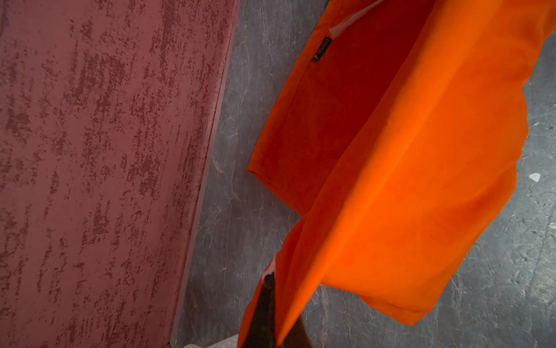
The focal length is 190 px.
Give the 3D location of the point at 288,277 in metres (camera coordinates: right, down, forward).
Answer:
(0.005, 0.041, 0.081)

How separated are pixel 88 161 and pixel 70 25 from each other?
0.508ft

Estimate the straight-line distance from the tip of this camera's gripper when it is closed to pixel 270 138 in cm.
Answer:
26.3

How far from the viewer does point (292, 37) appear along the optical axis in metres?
0.353

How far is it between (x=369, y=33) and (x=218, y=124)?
1.012 feet

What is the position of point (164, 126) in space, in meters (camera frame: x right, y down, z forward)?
(-0.203, -0.078, 0.357)

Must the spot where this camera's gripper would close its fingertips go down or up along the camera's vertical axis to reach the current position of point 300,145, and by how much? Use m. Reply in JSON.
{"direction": "up", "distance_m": 0.091}

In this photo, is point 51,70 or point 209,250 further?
point 209,250

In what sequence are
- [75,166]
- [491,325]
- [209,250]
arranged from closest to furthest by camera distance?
[491,325], [75,166], [209,250]

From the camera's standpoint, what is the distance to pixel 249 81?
0.392 metres

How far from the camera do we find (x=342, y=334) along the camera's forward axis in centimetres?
28.9

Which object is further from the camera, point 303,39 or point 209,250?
point 209,250

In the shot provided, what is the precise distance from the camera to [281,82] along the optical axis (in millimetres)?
359

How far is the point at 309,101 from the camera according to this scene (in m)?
0.309

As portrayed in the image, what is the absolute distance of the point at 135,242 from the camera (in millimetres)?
357

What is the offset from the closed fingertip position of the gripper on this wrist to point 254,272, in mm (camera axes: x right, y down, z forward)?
(-40, 123, 270)

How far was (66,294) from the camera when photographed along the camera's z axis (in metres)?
0.285

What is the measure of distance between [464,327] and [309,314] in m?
0.193

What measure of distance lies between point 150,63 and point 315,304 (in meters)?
0.445

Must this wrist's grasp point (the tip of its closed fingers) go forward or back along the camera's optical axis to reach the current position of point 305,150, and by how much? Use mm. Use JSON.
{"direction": "forward", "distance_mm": 213}

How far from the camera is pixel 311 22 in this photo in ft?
1.109

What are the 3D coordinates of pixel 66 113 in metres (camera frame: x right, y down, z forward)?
(-0.262, -0.069, 0.244)

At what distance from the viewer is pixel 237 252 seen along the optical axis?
38.4cm

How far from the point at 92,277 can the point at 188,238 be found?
0.544ft

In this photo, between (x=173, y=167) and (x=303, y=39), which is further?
(x=173, y=167)

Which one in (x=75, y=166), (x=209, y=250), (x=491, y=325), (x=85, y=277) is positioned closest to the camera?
(x=491, y=325)
